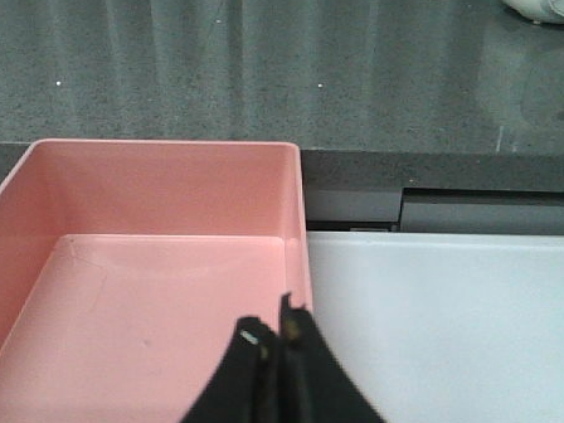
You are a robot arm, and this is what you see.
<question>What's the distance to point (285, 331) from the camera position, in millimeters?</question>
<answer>Point (285, 331) sits about 105 mm away.</answer>
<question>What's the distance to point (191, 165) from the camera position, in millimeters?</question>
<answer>Point (191, 165) sits about 564 mm away.</answer>
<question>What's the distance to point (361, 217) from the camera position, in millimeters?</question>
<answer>Point (361, 217) sits about 631 mm away.</answer>
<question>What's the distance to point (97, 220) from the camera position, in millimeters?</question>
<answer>Point (97, 220) sits about 596 mm away.</answer>
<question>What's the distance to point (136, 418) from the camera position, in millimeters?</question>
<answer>Point (136, 418) sits about 425 mm away.</answer>
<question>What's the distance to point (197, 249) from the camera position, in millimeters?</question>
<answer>Point (197, 249) sits about 589 mm away.</answer>
